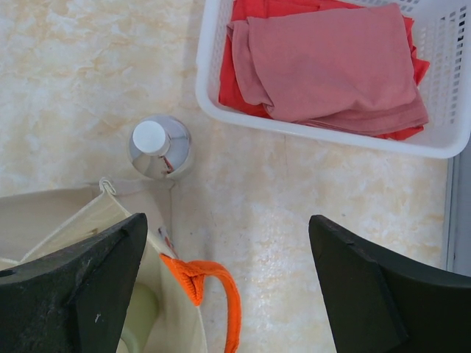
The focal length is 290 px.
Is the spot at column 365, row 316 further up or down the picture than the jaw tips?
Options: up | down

down

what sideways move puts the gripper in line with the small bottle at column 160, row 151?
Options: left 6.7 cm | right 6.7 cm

left 6.7 cm

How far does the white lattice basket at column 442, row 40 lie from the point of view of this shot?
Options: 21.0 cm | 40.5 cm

40.5 cm

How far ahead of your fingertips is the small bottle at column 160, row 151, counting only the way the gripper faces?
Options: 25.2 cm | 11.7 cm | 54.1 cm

11.7 cm

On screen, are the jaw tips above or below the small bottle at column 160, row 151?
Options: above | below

below

